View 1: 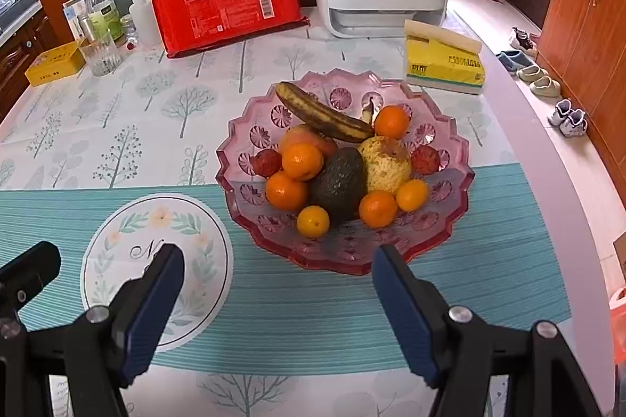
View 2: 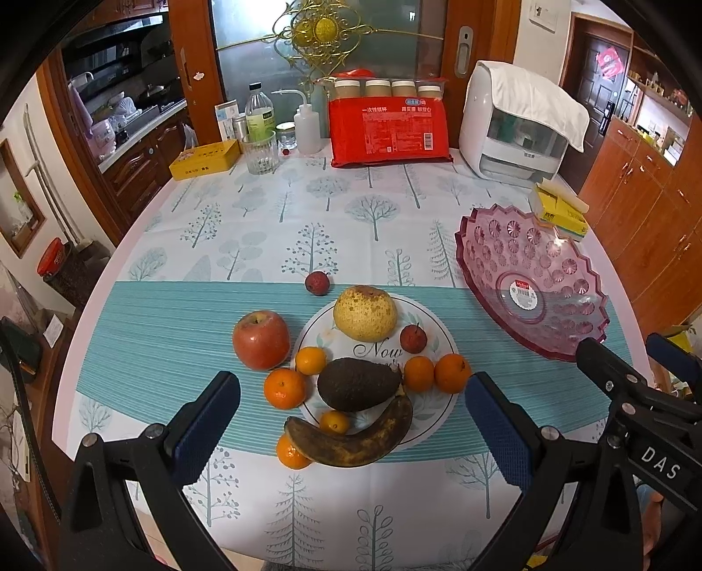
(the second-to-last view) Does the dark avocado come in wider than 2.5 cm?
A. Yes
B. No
A.
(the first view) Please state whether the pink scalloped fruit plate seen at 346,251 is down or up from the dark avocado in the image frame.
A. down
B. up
A.
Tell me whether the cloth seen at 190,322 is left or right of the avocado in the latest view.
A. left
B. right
A.
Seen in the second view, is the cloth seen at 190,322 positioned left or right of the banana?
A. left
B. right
A.
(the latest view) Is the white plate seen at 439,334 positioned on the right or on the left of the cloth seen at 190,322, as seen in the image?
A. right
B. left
A.
